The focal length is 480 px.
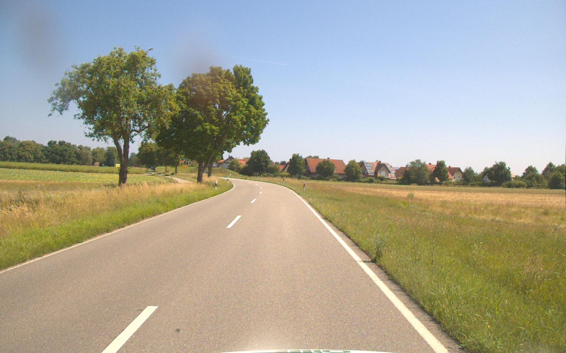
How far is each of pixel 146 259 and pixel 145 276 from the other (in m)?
1.41

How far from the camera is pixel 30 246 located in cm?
873

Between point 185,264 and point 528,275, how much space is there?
5.28m

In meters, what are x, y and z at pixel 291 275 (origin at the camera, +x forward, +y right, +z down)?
(7.23, 0.06, 1.48)

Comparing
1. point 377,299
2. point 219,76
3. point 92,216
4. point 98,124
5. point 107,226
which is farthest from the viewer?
point 219,76

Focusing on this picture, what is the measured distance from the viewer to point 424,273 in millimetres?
6335

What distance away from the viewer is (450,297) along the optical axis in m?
5.17

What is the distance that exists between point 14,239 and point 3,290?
12.9 feet

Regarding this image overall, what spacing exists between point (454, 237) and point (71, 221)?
32.5 feet

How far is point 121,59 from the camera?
1008 inches

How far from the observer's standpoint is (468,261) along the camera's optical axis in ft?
26.7

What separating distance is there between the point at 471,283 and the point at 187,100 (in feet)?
147

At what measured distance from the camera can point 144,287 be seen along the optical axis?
6.38 meters

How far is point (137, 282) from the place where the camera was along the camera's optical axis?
22.0 feet

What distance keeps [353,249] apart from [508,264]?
10.4 ft

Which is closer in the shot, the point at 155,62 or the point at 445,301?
the point at 445,301

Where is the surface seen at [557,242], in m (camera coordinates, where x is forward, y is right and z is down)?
(11.08, 6.28, 1.54)

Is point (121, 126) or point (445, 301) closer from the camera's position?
point (445, 301)

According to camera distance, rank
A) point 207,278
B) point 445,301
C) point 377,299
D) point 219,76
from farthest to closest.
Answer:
point 219,76
point 207,278
point 377,299
point 445,301

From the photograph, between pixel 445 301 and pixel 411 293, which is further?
pixel 411 293

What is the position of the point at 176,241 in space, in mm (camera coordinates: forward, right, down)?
(10669, -2501, 1463)

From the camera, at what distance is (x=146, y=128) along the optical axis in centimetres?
2800

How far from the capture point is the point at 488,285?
627 centimetres
